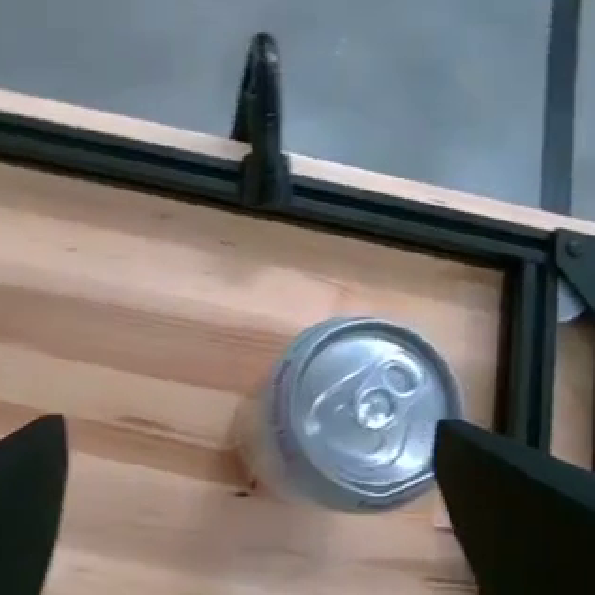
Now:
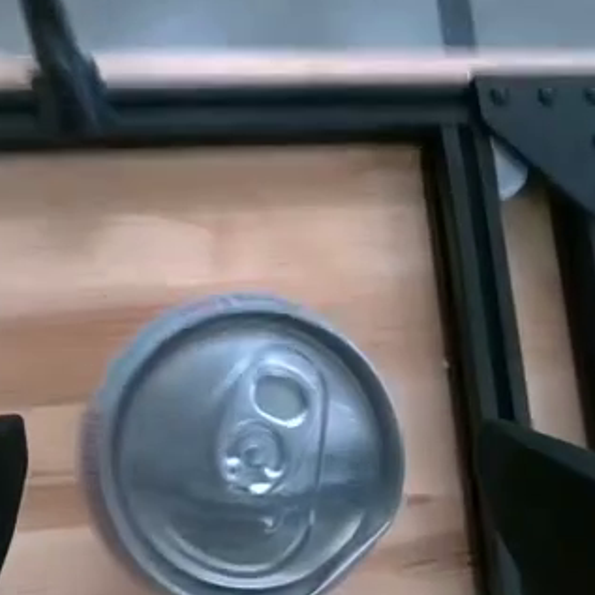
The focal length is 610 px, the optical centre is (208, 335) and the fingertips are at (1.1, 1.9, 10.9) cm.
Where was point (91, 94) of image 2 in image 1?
[283, 180]
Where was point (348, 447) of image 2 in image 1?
[430, 418]
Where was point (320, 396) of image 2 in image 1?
[421, 386]
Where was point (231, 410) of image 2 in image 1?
[369, 378]
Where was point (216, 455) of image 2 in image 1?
[355, 400]
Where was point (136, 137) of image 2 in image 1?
[301, 216]
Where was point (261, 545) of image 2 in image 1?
[369, 457]
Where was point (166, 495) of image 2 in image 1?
[321, 415]
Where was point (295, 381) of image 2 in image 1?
[410, 373]
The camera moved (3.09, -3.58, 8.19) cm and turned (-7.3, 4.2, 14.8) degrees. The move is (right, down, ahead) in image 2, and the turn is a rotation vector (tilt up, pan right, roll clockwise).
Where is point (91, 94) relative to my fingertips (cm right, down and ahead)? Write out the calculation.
Match in image 1: (283, 180)
Lens distortion: small
With the camera's turn undone = (283, 180) rotated by (7.3, -4.2, -14.8) degrees = (187, 87)
Parallax in x = 187 - 91 = 96 px
Pixels from centre = 187 - 208 = -21 px
Depth = (focal length × move right - pixels from centre × move ahead) / parallax = (610 × 3.09 - (-21) × 8.19) / 96 = (1884.9 - (-171.99)) / 96 = 2056.89 / 96 = 21.4 cm
Right of the camera = (x - centre x) × depth / focal length = (91 - 208) × 21.4 / 610 = -4.1 cm
Down from the camera = (y - centre y) × depth / focal length = (94 - 335) × 21.4 / 610 = -8.5 cm
From the fingertips = (right, down, depth) - fingertips = (-4.1, -8.5, 21.4) - (1.1, 1.9, 10.9) = (-5.2, -10.4, 10.5) cm
If I closed now, would that point be between the fingertips? no
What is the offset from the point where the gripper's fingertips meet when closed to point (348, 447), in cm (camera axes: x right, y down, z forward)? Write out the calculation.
Match in image 1: (430, 418)
Lens distortion: small
With the camera's turn undone = (430, 418) rotated by (7.3, -4.2, -14.8) degrees = (384, 288)
Parallax in y = 288 - 447 = -159 px
Pixels from centre = 288 - 335 = -47 px
Depth = (focal length × move down - pixels from centre × move ahead) / parallax = (610 × (-3.58) - (-47) × 8.19) / (-159) = (-2183.8 - (-384.93)) / (-159) = -1798.87 / (-159) = 11.3 cm
Right of the camera = (x - centre x) × depth / focal length = (348 - 208) × 11.3 / 610 = 2.6 cm
Down from the camera = (y - centre y) × depth / focal length = (447 - 335) × 11.3 / 610 = 2.1 cm
From the fingertips = (right, down, depth) - fingertips = (2.6, 2.1, 11.3) - (1.1, 1.9, 10.9) = (1.5, 0.2, 0.4) cm
If I closed now, would that point be between the fingertips? yes
